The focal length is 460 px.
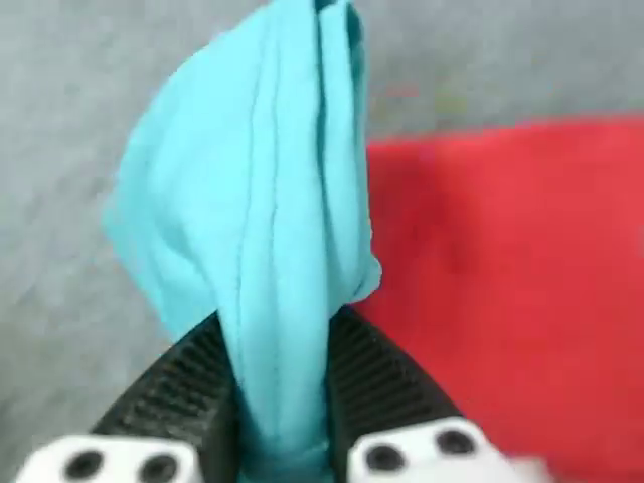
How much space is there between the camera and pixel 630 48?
0.270m

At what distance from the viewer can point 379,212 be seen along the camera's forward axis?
0.224m

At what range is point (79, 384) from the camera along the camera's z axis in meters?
0.240

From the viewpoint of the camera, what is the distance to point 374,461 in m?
0.075

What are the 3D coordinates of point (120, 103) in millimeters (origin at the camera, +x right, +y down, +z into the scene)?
(-113, -76, 265)

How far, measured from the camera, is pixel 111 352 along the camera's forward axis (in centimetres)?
24.2

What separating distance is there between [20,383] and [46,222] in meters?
0.086

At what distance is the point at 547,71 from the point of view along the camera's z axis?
0.879 ft

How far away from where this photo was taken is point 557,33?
0.891ft

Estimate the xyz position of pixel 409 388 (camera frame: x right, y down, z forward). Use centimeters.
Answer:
(1.8, 3.1, 9.1)

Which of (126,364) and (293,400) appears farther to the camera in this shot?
(126,364)

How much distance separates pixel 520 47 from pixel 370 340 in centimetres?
23.7

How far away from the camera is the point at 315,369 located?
0.102 meters

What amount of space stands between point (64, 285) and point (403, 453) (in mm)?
229

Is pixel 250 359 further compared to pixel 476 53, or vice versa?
pixel 476 53

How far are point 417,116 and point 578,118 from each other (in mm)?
92
